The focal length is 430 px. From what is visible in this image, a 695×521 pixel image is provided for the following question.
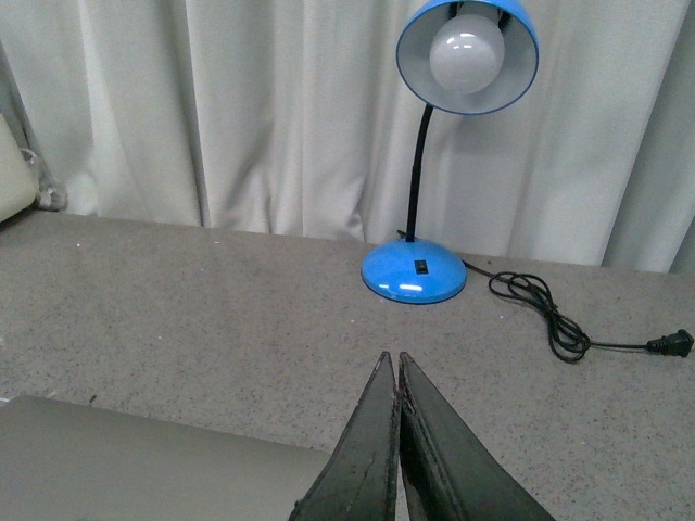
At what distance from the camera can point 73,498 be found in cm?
31.4

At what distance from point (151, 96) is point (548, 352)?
612 mm

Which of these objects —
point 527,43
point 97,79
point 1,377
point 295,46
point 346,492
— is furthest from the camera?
point 97,79

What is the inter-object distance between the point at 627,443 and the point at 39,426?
50.6cm

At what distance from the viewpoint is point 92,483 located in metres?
0.33

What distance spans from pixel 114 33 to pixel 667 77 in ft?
2.25

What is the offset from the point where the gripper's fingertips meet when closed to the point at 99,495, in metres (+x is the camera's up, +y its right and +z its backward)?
(-0.147, -0.191, -0.215)

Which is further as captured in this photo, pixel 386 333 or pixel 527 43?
pixel 386 333

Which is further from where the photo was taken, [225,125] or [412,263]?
[225,125]

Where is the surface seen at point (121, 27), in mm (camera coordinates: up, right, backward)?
(311, -295, -558)

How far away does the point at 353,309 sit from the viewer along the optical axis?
52.9 centimetres

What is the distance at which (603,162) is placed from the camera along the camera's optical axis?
1.769ft

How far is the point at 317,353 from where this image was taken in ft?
1.52

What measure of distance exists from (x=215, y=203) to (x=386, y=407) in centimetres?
65.7

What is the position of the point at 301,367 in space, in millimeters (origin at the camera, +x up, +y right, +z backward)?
(-104, -48, -444)

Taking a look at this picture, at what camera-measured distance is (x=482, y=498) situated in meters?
0.06

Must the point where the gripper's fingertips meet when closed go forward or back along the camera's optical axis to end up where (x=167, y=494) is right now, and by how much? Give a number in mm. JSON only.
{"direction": "forward", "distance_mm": 216}

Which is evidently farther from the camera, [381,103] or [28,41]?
[28,41]

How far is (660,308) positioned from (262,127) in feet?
1.91

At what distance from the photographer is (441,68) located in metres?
0.35

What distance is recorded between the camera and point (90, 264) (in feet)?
2.04

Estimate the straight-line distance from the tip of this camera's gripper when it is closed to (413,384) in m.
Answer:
0.01

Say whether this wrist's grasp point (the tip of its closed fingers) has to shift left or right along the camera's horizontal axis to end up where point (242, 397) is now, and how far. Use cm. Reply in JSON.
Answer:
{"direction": "left", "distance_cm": 10.8}

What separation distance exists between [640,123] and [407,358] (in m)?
0.55

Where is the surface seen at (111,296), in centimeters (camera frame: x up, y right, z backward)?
(-4.0, -30.4, -55.3)

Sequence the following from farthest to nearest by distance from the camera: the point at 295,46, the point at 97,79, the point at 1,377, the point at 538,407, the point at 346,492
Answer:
the point at 97,79, the point at 295,46, the point at 1,377, the point at 538,407, the point at 346,492

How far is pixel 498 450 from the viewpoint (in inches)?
14.25
